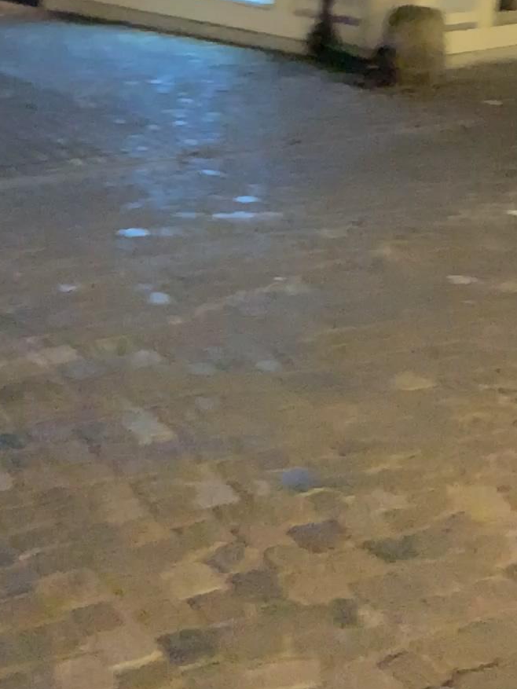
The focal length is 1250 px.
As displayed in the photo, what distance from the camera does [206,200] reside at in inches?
194

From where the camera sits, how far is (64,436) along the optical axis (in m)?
2.96

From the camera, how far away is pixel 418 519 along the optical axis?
2788 millimetres

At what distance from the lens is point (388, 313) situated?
12.9 feet

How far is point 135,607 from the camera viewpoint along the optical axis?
2.38 m

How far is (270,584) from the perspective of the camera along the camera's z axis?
2.50 m

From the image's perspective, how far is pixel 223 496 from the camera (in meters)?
2.80

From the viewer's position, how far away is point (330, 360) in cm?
356

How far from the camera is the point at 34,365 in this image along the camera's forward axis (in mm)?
3314
